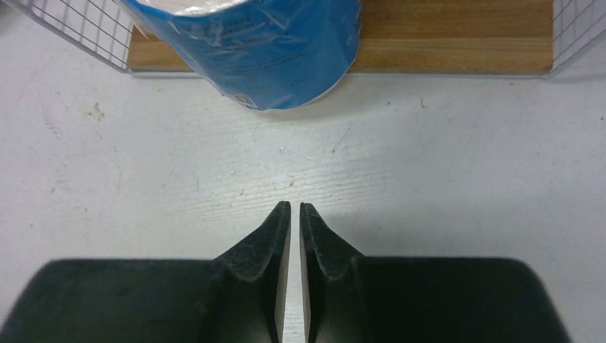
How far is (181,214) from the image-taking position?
0.226 meters

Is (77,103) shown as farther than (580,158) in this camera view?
Yes

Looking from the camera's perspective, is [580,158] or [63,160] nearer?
[580,158]

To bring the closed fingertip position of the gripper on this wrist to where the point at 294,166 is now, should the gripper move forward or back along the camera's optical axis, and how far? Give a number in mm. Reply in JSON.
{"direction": "forward", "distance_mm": 64}

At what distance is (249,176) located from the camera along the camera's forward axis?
219 millimetres

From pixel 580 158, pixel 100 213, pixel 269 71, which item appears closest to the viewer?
pixel 269 71

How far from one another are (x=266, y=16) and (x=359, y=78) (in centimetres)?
10.6

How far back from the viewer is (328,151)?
210 millimetres

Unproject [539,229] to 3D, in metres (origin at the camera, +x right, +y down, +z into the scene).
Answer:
(0.139, 0.034, 0.178)

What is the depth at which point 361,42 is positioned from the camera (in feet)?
0.664

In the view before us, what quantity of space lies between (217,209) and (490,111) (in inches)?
7.53

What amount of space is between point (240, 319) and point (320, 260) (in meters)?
0.033

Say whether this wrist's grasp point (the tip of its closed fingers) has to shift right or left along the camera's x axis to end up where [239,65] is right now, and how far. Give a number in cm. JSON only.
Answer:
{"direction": "left", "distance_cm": 2.6}

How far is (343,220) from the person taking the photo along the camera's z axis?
202 mm

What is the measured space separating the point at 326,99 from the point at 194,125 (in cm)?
10.1

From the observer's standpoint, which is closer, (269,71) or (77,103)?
(269,71)

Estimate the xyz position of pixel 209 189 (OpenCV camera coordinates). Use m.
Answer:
(-0.066, 0.013, 0.224)

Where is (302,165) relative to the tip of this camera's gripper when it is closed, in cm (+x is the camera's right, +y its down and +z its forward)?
(0.4, -2.2, 6.3)

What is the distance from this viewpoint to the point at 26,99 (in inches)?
10.67

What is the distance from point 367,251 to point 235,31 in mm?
146

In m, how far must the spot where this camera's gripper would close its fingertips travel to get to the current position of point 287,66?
0.071

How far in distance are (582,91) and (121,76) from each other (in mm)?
325

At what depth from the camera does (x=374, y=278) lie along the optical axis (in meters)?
0.035

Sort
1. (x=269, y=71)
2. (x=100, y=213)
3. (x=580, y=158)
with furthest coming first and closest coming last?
(x=100, y=213) → (x=580, y=158) → (x=269, y=71)

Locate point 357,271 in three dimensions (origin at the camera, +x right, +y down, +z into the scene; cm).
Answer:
(0.7, 1.3, 3.9)

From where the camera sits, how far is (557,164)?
180mm

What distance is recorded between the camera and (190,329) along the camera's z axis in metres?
0.032
